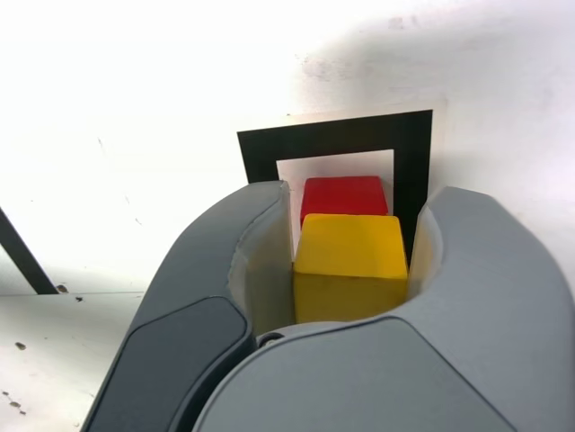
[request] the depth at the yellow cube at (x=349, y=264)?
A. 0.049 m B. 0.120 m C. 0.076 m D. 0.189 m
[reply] B
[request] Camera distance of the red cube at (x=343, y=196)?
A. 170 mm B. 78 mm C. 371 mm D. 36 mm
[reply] A
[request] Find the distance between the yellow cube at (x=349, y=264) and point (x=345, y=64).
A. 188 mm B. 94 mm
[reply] B
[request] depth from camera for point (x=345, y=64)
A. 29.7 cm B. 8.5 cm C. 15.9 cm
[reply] C
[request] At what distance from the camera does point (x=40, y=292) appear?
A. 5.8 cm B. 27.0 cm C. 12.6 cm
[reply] B
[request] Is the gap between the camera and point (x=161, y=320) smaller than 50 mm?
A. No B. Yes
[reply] A
